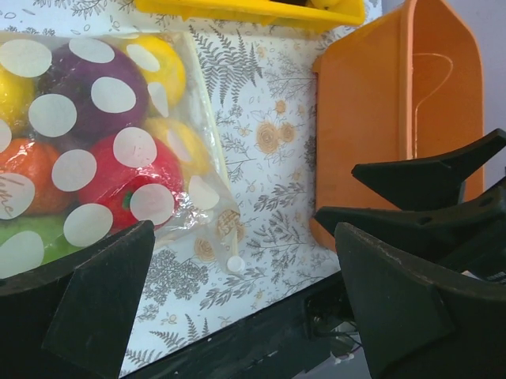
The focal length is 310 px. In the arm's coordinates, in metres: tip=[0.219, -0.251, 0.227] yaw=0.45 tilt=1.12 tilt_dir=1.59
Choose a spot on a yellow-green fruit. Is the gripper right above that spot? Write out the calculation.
Yellow-green fruit: pixel (16, 88)
Spot straight below the gripper: (156, 224)
Error right in the picture ≈ -0.086 m
Error up in the picture ≈ 0.084 m
Picture right, in the arm's axes = (cos(yaw), sin(yaw)) = (cos(0.45), sin(0.45)) = (0.900, 0.435)
Picture up, in the arm's axes = (-sin(yaw), cos(yaw)) = (-0.435, 0.900)
Move = error right × picture right + error up × picture up = -0.086 × (0.900, 0.435) + 0.084 × (-0.435, 0.900) = (-0.114, 0.038) m
New position = tip + move = (0.219, -0.251) + (-0.114, 0.038) = (0.105, -0.213) m
Length of the move = √((-0.114)² + 0.038²) = 0.120 m
Lined up (within 0.02 m)? 0.120 ≥ 0.02, so no
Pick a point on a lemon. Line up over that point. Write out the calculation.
Lemon: pixel (162, 67)
Spot straight below the gripper: (156, 224)
Error right in the picture ≈ 0.014 m
Error up in the picture ≈ 0.135 m
Picture right, in the arm's axes = (cos(yaw), sin(yaw)) = (cos(0.45), sin(0.45)) = (0.900, 0.435)
Picture up, in the arm's axes = (-sin(yaw), cos(yaw)) = (-0.435, 0.900)
Move = error right × picture right + error up × picture up = 0.014 × (0.900, 0.435) + 0.135 × (-0.435, 0.900) = (-0.046, 0.128) m
New position = tip + move = (0.219, -0.251) + (-0.046, 0.128) = (0.173, -0.123) m
Length of the move = √((-0.046)² + 0.128²) = 0.136 m
Lined up already (within 0.02 m)? 0.136 ≥ 0.02, so no
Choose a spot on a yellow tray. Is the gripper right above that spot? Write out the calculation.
Yellow tray: pixel (264, 12)
Spot straight below the gripper: (156, 224)
Error right in the picture ≈ 0.144 m
Error up in the picture ≈ 0.250 m
Picture right, in the arm's axes = (cos(yaw), sin(yaw)) = (cos(0.45), sin(0.45)) = (0.900, 0.435)
Picture up, in the arm's axes = (-sin(yaw), cos(yaw)) = (-0.435, 0.900)
Move = error right × picture right + error up × picture up = 0.144 × (0.900, 0.435) + 0.250 × (-0.435, 0.900) = (0.021, 0.288) m
New position = tip + move = (0.219, -0.251) + (0.021, 0.288) = (0.240, 0.037) m
Length of the move = √(0.021² + 0.288²) = 0.289 m
Lined up (within 0.02 m)? 0.289 ≥ 0.02, so no
